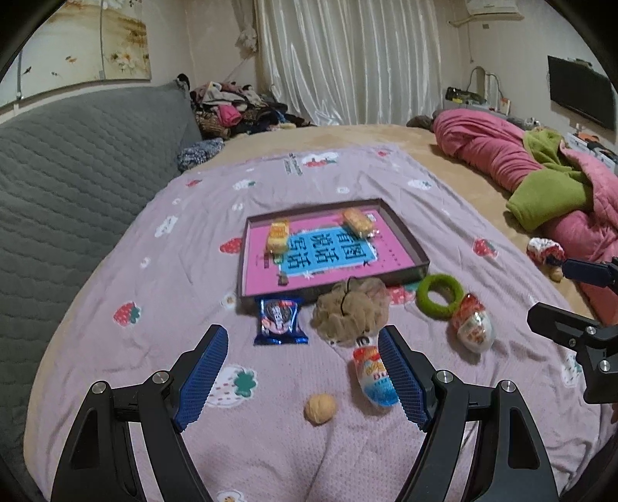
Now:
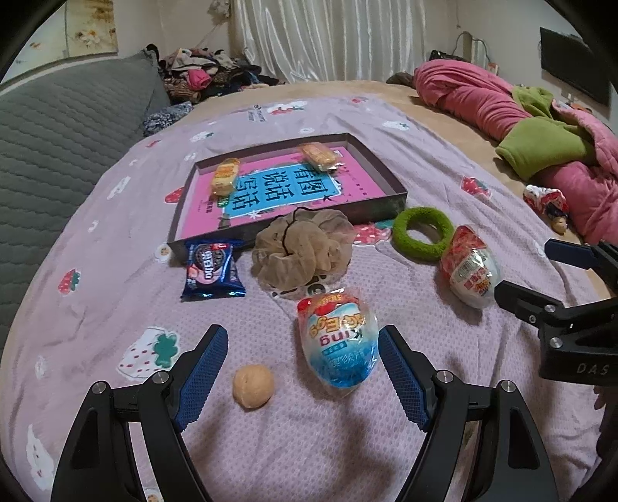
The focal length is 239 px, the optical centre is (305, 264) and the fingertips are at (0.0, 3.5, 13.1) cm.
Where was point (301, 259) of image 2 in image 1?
[355, 320]
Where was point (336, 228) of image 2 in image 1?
[376, 293]
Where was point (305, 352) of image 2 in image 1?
[361, 384]
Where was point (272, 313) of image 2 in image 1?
[331, 356]
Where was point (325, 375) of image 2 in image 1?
[375, 399]
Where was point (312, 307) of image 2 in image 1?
[366, 355]
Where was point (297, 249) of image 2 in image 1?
[352, 312]
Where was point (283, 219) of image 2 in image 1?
[340, 288]
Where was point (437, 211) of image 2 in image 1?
[452, 278]
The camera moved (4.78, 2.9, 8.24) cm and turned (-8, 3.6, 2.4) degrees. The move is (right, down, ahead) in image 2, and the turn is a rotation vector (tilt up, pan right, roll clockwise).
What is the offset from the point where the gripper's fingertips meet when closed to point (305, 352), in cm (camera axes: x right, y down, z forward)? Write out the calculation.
In image 1: (361, 384)
Lens distortion: too large to triangulate
Depth by eye ≈ 15.6 cm
Right of the camera ≈ 0.0 cm
Down from the camera ≈ 6.0 cm
From the fingertips = (right, down, depth) - fingertips = (0.0, 6.0, 15.6) - (0.0, 3.5, 13.1) = (0.0, 2.5, 2.5) cm
If I closed now, would that point be between the fingertips? no
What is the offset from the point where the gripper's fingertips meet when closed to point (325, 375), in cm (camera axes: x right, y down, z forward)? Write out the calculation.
In image 1: (375, 399)
Lens distortion: too large to triangulate
Depth by eye ≈ 14.2 cm
Right of the camera ≈ 1.3 cm
Down from the camera ≈ 7.1 cm
From the fingertips = (right, down, depth) - fingertips = (1.3, 7.1, 14.2) - (0.0, 3.5, 13.1) = (1.3, 3.6, 1.1) cm
If I closed now, would that point be between the fingertips? no
